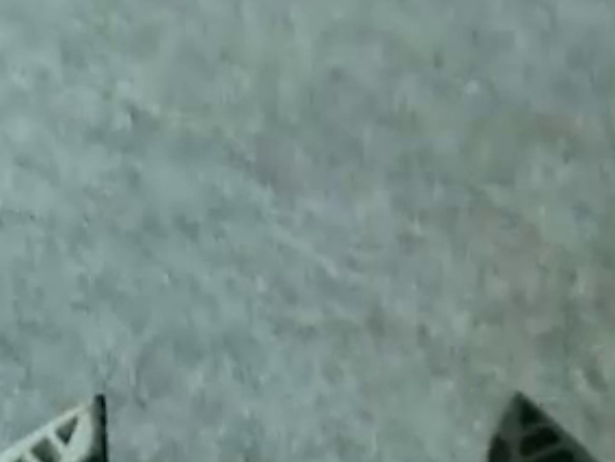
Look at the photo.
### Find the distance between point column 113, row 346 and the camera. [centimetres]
22.7

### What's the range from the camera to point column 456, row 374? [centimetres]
24.4

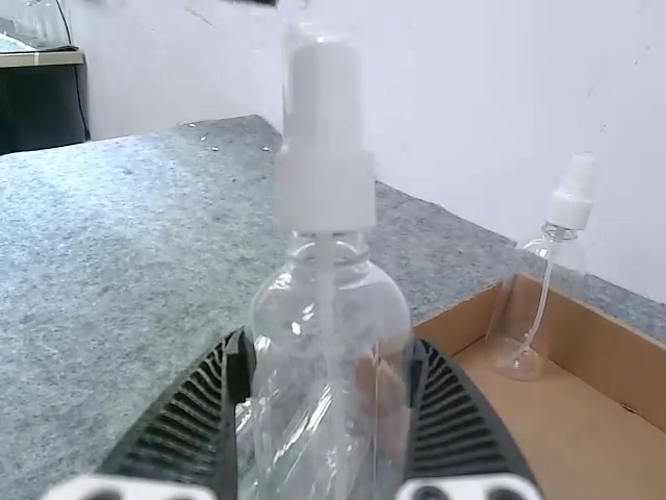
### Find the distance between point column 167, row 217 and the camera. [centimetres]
46.1

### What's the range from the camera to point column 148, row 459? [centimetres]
8.2

